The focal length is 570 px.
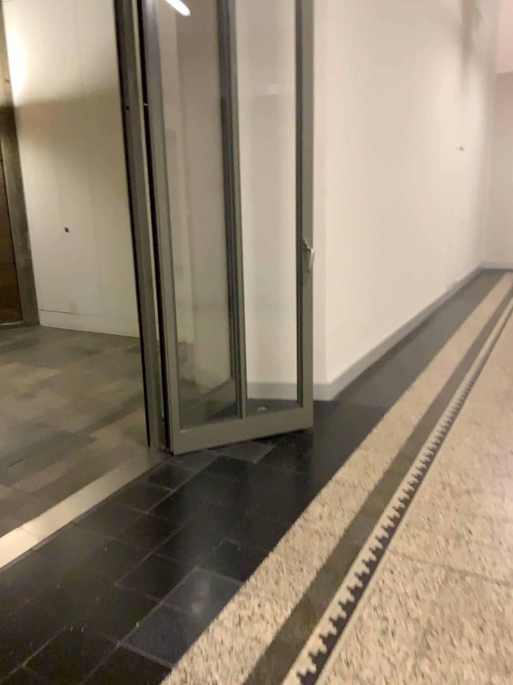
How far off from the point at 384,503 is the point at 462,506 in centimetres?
32

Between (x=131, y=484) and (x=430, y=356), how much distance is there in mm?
2817

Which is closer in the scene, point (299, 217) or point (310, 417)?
point (299, 217)

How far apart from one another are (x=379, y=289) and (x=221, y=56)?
2.43 meters

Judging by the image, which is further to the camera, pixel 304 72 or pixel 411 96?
pixel 411 96

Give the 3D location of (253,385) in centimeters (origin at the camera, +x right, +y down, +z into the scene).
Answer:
(-1, 33, 372)

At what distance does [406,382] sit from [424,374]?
22 centimetres

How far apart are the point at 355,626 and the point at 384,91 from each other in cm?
384

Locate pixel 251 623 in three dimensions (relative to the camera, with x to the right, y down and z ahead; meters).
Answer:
(-0.01, 0.90, 1.77)

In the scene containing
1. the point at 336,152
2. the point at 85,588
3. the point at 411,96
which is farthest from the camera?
the point at 411,96

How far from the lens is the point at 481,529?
2227 mm

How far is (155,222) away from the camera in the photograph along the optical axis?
2.73 m

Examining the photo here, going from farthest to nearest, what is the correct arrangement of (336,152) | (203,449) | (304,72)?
(336,152)
(304,72)
(203,449)

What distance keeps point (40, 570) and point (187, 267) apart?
2.18 meters

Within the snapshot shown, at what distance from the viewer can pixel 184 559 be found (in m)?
2.09

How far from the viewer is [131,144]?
2650 mm

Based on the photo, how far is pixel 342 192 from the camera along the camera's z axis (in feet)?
12.4

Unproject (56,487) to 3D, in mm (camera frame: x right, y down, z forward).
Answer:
(-923, 703, 2631)

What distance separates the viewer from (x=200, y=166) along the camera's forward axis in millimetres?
3523

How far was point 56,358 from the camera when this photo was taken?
4832mm

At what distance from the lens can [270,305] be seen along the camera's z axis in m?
3.67

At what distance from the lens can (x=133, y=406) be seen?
3.66 metres

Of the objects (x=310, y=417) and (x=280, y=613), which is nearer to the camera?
(x=280, y=613)
